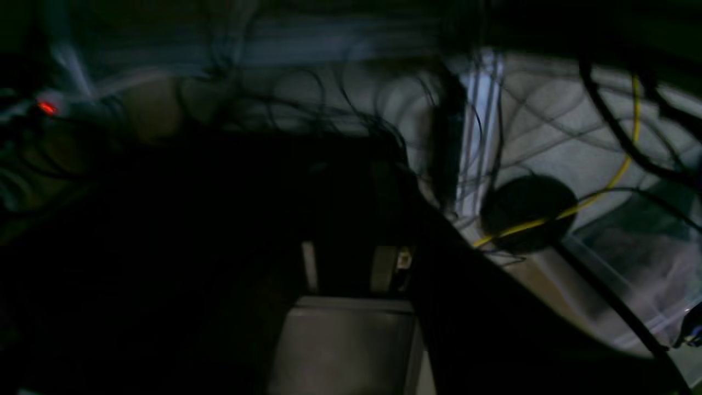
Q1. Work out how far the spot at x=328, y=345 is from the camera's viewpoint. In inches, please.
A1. 11.8 inches.

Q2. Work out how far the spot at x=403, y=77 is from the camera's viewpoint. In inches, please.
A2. 23.3 inches.

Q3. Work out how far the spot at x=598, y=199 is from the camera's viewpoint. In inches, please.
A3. 27.5 inches.

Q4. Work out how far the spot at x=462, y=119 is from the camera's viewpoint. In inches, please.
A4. 23.6 inches.

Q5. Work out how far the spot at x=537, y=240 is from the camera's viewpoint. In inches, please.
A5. 27.5 inches.

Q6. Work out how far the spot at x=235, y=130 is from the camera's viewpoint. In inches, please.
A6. 26.7 inches.

